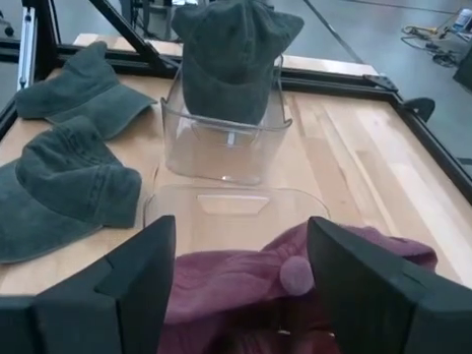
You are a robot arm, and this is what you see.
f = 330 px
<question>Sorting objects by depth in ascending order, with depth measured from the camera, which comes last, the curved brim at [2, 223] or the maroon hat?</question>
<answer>The curved brim.</answer>
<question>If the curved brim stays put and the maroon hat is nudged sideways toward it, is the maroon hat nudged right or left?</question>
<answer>Left.</answer>
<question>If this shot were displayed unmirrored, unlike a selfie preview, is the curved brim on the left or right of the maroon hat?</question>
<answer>Left.</answer>
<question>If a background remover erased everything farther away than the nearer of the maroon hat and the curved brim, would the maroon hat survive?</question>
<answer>Yes.</answer>
